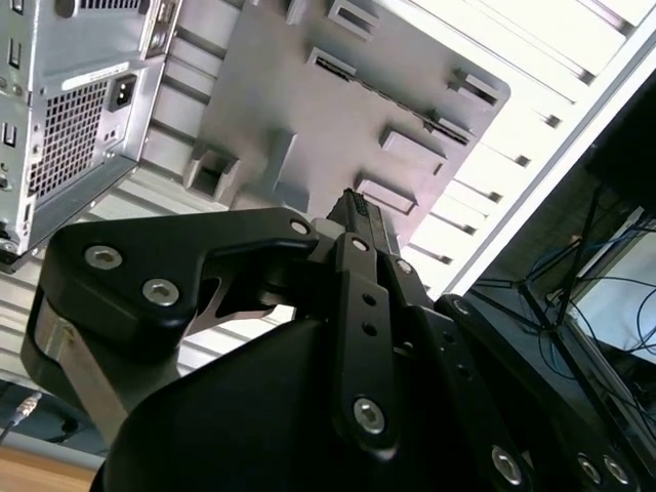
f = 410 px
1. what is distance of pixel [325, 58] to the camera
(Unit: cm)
29.5
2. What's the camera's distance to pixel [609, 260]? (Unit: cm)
120.9
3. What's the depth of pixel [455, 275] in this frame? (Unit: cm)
42.8
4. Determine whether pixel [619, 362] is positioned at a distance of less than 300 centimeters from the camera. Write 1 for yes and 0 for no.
1
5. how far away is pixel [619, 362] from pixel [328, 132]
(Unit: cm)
165.6
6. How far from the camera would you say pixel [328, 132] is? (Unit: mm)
346
